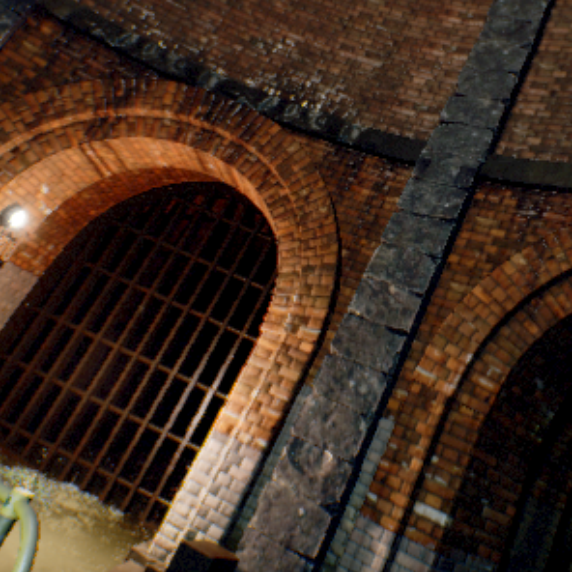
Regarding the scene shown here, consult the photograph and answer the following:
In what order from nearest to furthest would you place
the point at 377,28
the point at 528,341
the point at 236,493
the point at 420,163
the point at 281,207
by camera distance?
the point at 528,341 → the point at 236,493 → the point at 420,163 → the point at 281,207 → the point at 377,28

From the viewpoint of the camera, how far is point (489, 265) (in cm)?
561

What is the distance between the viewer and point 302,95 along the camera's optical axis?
7257 mm

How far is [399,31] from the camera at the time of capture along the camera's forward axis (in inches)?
285

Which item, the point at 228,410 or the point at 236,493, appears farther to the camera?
the point at 228,410

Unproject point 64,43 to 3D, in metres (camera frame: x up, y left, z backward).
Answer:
(2.85, 2.50, -7.48)

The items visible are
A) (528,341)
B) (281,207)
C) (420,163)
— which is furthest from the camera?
(281,207)

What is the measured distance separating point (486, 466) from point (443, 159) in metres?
2.95

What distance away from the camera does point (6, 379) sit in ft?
32.1

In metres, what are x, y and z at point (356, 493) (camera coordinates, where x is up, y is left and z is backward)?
(-1.70, -0.64, -5.44)

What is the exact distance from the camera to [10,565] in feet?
21.1

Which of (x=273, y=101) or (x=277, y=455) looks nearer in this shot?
(x=277, y=455)

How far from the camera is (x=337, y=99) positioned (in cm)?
713

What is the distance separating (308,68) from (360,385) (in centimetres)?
395

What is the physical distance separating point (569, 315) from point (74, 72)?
19.8 ft

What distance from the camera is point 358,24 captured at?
742 cm

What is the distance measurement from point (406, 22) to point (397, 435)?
496cm

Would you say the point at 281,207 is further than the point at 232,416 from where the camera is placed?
Yes

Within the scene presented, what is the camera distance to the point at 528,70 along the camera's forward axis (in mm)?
6294

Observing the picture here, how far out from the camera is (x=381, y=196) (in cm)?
650

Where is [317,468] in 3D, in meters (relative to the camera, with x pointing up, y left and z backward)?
(-1.49, -0.32, -5.49)

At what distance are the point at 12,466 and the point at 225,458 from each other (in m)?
4.43

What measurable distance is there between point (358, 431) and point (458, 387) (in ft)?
3.04
